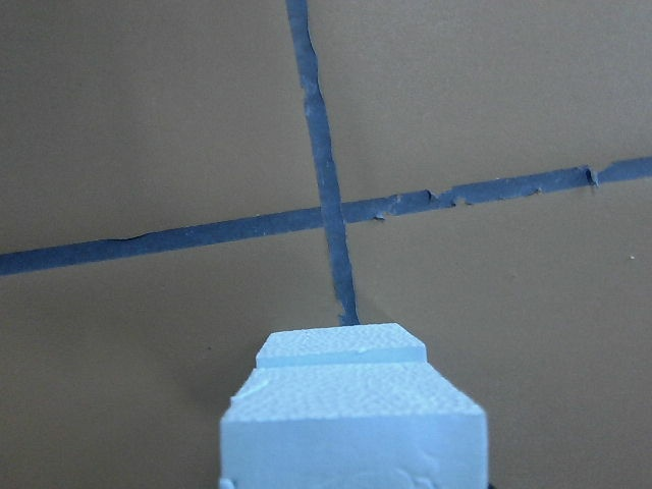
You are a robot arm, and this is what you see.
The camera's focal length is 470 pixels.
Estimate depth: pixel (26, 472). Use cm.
Looks like 21.8 centimetres.
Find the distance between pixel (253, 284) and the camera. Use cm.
It's about 22.3 centimetres away.
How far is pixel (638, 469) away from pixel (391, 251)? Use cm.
Close to 15.9 centimetres.
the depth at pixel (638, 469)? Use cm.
22.6 centimetres.
